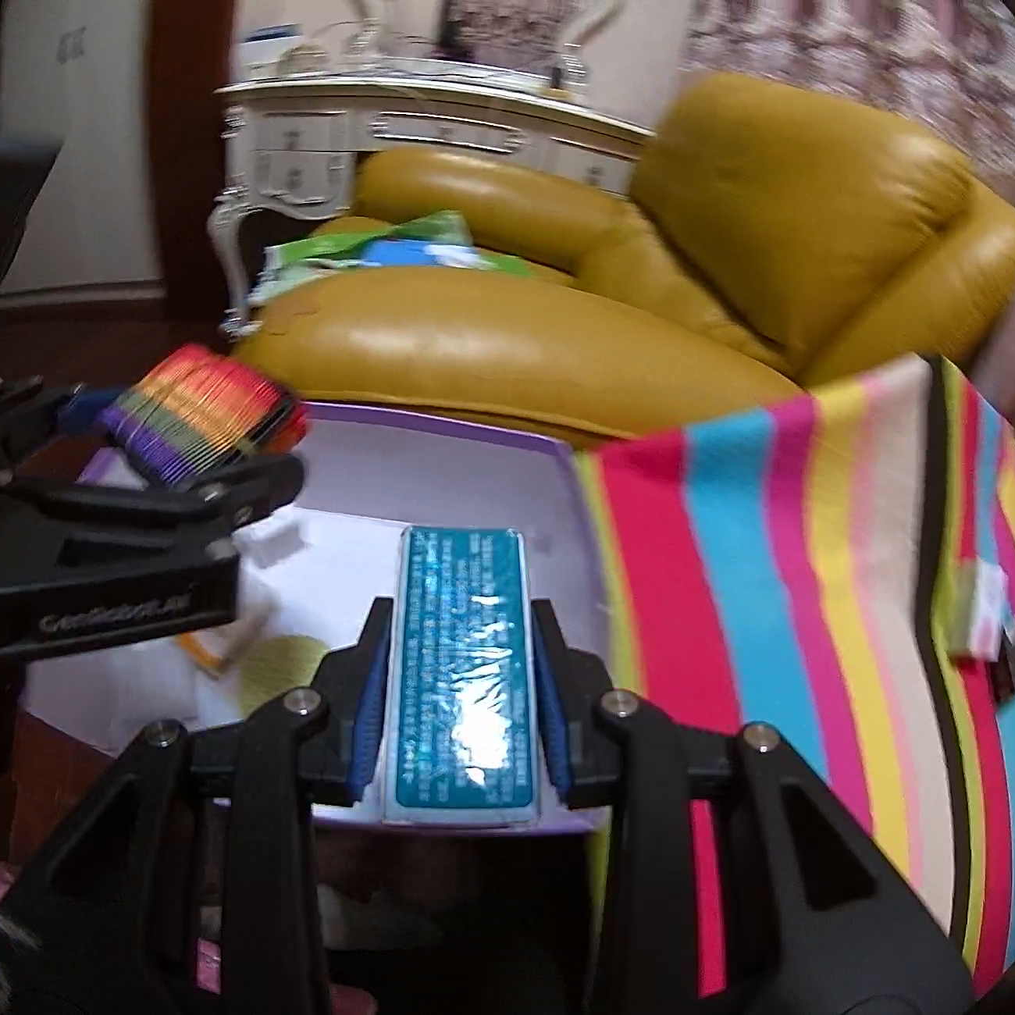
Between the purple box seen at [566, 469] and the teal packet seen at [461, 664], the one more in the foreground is the teal packet.
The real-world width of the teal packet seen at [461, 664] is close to 3.0 cm.
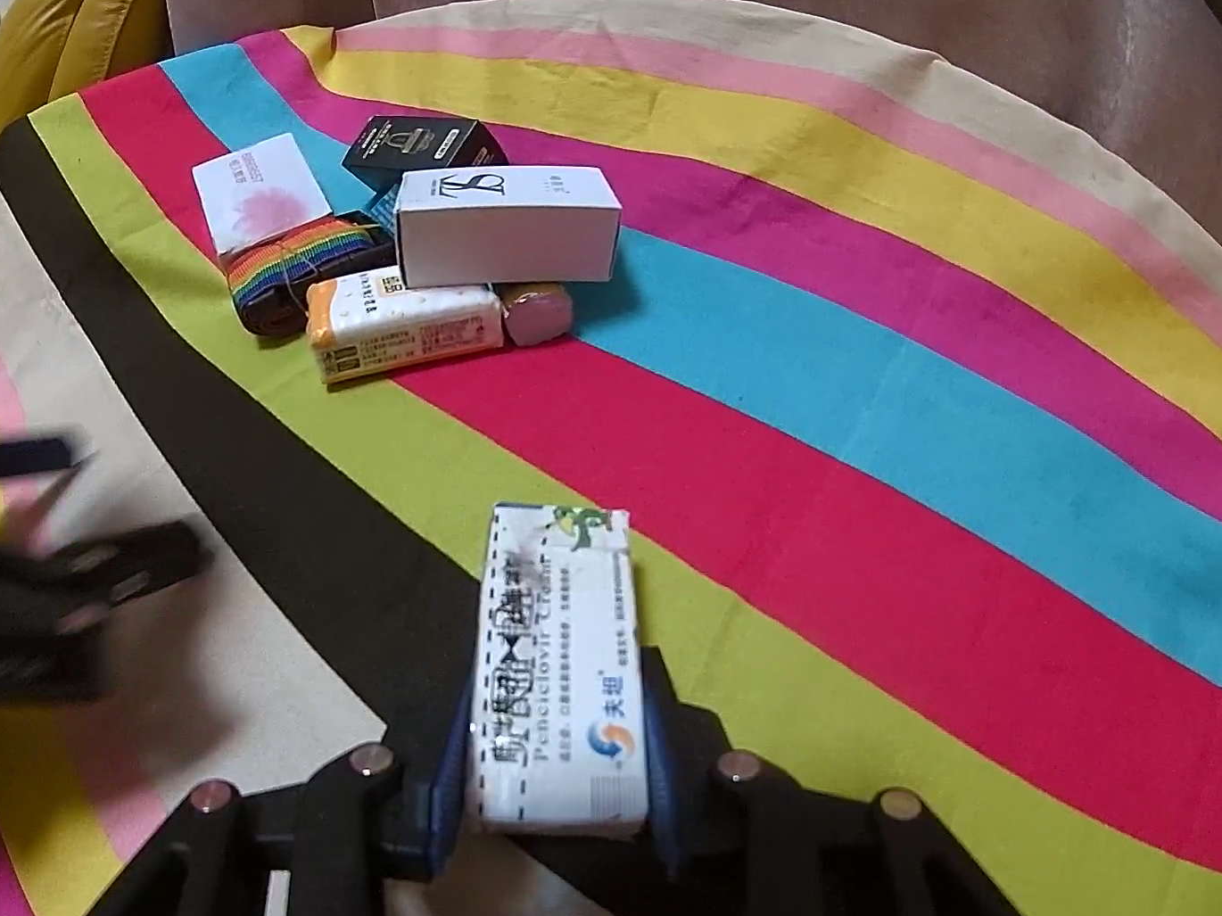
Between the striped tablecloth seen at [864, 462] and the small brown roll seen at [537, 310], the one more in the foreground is the striped tablecloth.
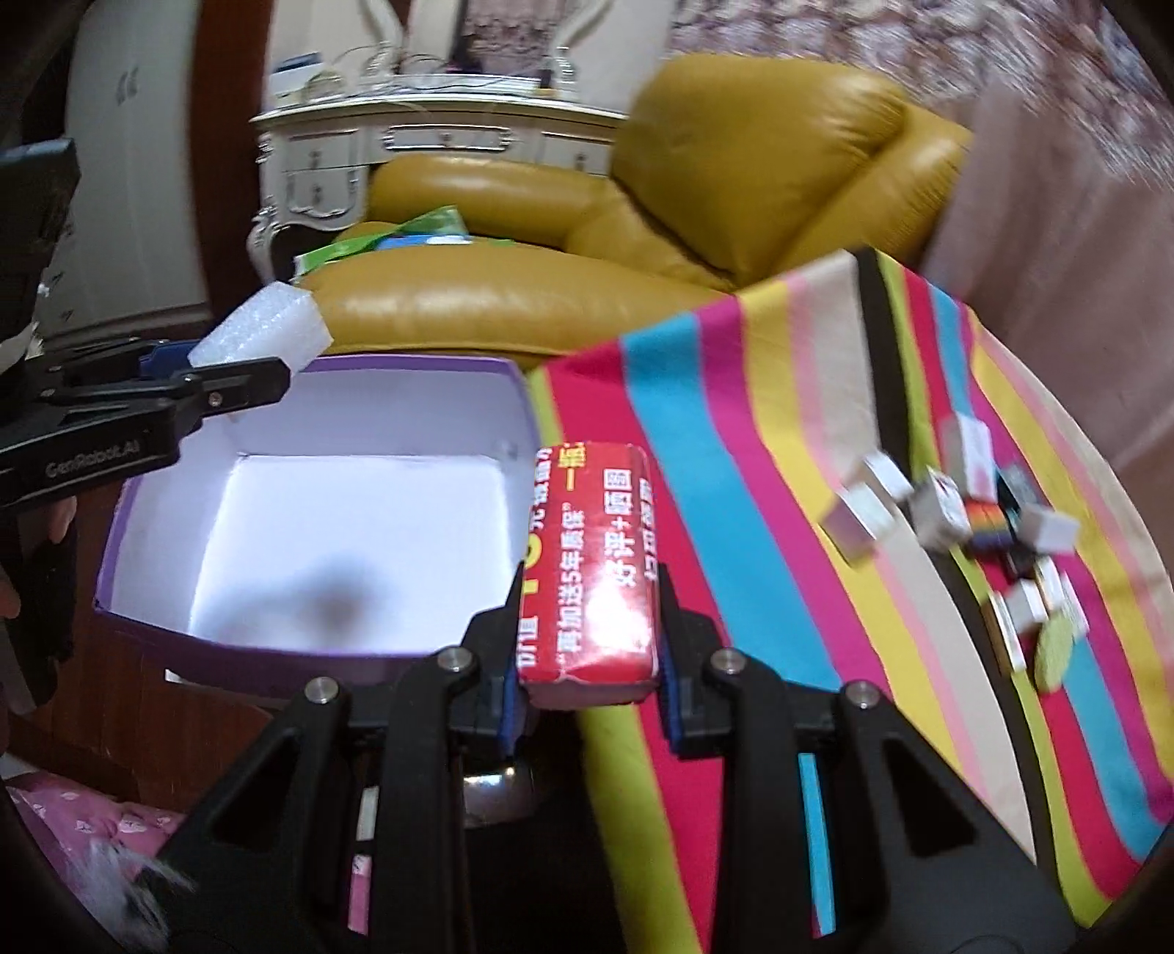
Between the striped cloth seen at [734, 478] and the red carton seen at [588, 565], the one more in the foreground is the red carton.
